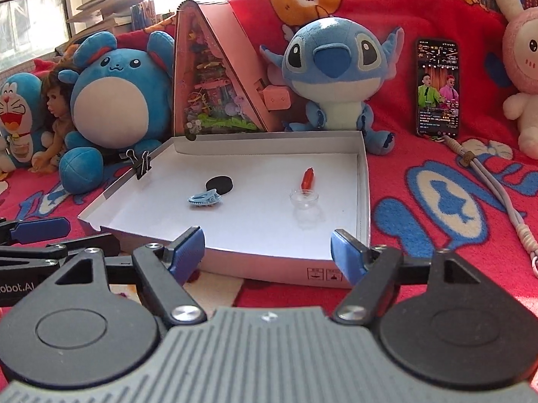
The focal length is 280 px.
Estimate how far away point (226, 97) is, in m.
0.415
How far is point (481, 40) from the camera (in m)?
0.343
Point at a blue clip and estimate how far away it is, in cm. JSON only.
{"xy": [209, 198], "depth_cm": 31.2}
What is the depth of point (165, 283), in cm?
6.8
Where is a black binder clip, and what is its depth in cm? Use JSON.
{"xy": [141, 163], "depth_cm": 36.3}
